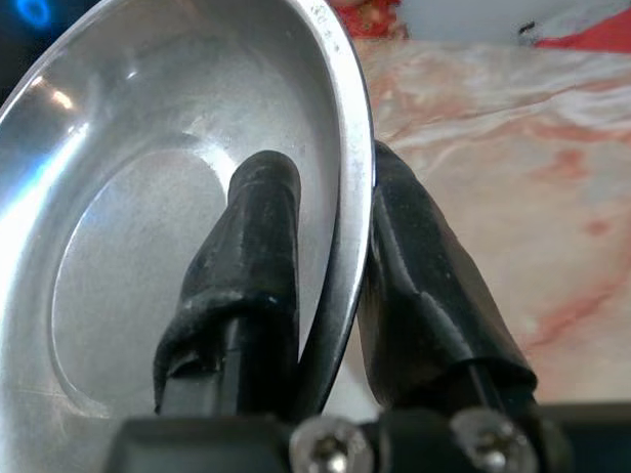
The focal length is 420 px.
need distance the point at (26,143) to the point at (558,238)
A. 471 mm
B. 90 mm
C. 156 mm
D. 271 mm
D
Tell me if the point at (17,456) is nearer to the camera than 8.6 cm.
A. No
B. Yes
A
